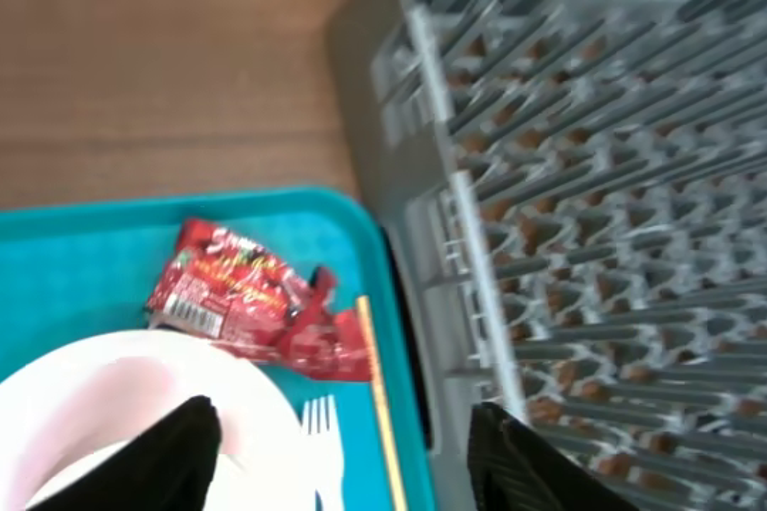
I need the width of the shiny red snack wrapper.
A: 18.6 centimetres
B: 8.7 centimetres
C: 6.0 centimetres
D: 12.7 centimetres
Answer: C: 6.0 centimetres
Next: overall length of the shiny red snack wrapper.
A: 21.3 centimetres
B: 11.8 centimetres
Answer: B: 11.8 centimetres
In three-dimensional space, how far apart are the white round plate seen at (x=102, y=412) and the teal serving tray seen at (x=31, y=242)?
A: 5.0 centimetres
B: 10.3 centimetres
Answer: B: 10.3 centimetres
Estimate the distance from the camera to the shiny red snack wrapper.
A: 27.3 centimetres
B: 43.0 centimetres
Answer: A: 27.3 centimetres
